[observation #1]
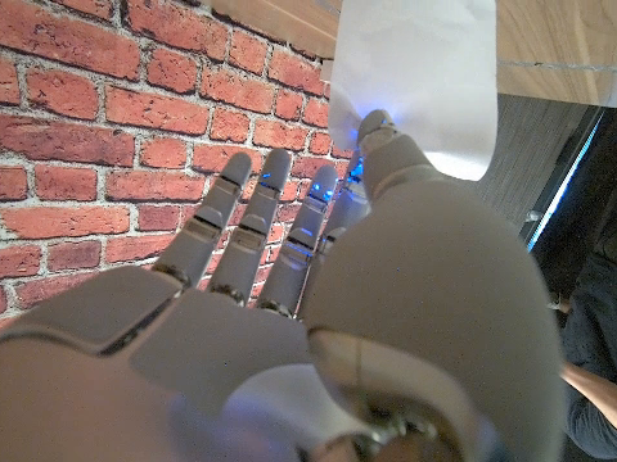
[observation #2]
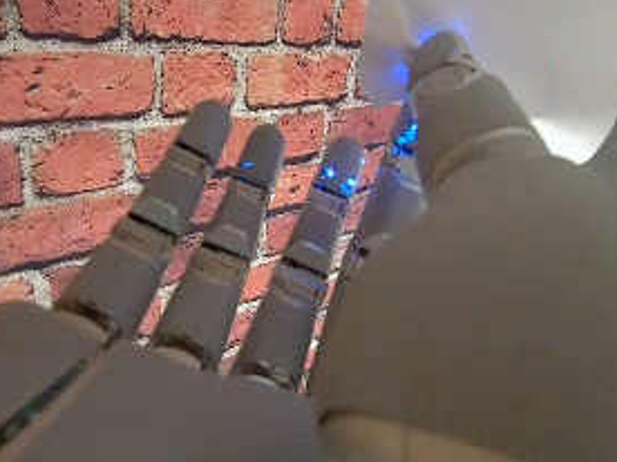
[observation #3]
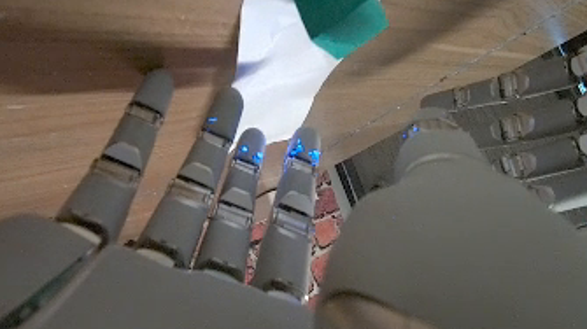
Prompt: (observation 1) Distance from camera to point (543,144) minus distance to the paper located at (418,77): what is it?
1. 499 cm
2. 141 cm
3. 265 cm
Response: 2

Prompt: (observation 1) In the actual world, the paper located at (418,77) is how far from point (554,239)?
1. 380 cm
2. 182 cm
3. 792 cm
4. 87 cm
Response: 2

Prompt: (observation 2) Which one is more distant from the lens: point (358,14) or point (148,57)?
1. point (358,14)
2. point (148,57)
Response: 1

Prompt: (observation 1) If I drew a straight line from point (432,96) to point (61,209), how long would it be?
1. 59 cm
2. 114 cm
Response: 1

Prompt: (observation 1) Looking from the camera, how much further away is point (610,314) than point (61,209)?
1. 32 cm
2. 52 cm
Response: 2

